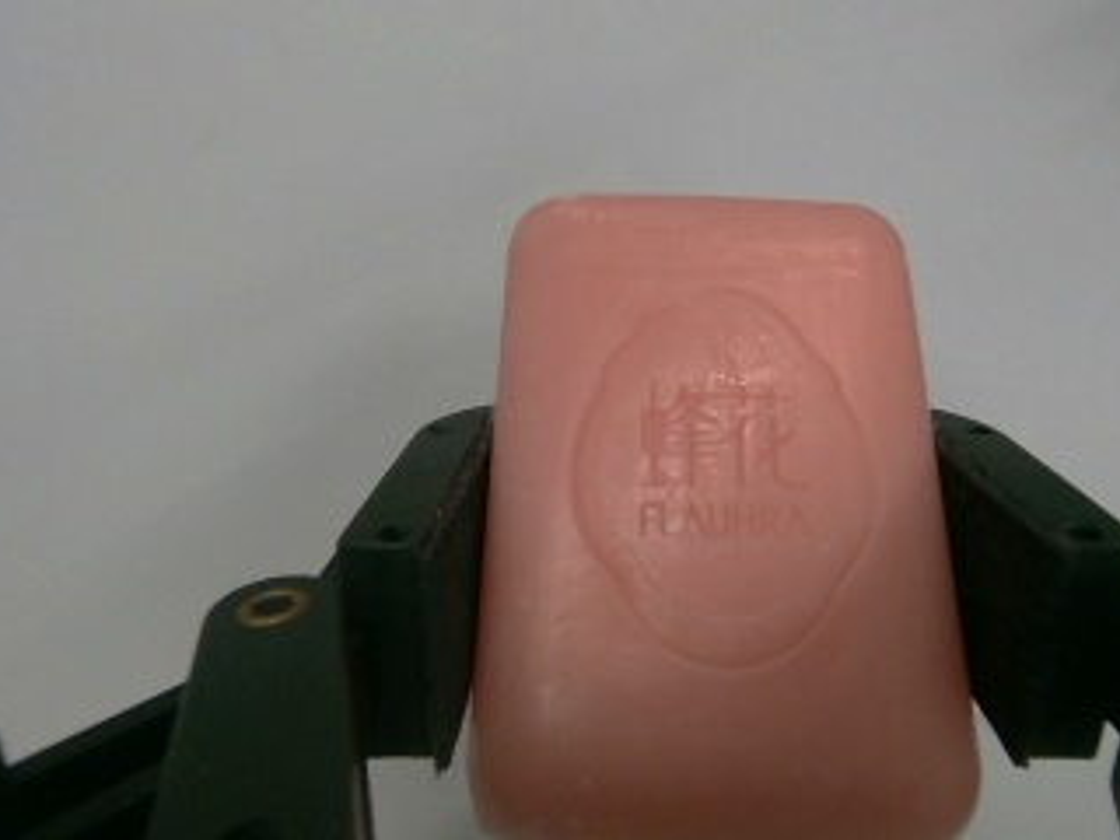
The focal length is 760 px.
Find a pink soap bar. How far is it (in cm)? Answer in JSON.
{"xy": [726, 694], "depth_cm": 7.4}
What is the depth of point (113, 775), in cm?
6.2
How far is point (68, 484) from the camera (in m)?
0.154
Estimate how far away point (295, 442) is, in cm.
16.1
